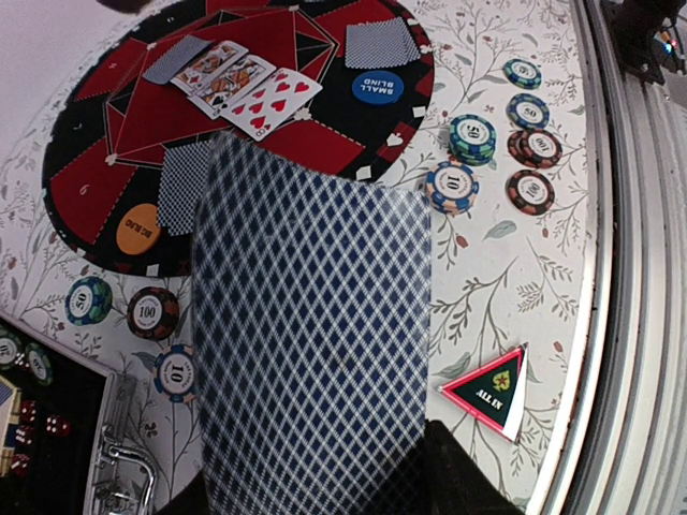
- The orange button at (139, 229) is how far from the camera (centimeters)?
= 28.1
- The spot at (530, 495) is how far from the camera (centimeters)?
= 18.1
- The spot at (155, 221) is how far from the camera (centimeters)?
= 28.2
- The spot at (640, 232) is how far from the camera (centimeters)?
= 24.1
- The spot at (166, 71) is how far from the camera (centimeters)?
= 36.6
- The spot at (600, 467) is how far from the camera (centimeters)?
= 18.0
